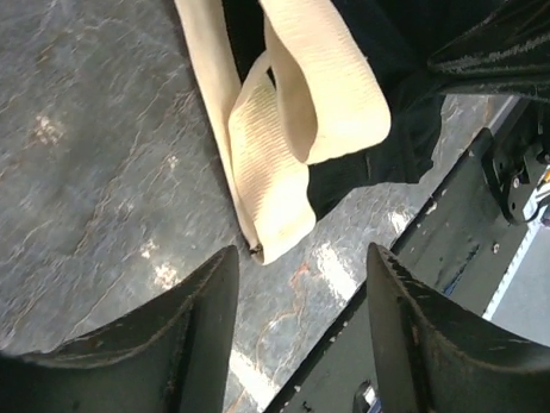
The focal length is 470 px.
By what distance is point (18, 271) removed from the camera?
159mm

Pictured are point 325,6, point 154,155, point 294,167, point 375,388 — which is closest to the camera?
point 325,6

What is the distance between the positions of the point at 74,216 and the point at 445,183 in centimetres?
24.4

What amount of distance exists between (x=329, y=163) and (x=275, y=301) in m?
0.072

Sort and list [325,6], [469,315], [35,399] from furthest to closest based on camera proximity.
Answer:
1. [325,6]
2. [469,315]
3. [35,399]

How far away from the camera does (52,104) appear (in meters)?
0.162

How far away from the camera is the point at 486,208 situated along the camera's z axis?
351 millimetres

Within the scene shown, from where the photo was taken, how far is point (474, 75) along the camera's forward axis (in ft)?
0.577

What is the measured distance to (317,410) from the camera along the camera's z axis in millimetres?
249

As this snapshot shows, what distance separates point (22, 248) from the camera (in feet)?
0.522

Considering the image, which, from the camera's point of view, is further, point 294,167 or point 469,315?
point 294,167

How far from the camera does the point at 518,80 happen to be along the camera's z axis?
16.3 centimetres

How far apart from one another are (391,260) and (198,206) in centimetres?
9.7

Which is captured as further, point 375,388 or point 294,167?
point 375,388

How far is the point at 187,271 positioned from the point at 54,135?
2.88 inches

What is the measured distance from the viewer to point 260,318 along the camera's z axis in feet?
0.732

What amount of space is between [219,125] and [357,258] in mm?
117

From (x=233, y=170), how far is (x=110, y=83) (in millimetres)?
59

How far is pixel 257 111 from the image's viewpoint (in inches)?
8.09

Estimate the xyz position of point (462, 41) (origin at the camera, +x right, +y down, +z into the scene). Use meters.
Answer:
(0.078, -0.069, 0.187)

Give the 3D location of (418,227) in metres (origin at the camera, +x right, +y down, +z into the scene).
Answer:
(0.094, 0.014, 0.299)

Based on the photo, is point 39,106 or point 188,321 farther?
point 39,106

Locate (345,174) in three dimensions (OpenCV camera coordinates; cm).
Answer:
(3.6, -1.6, 23.5)
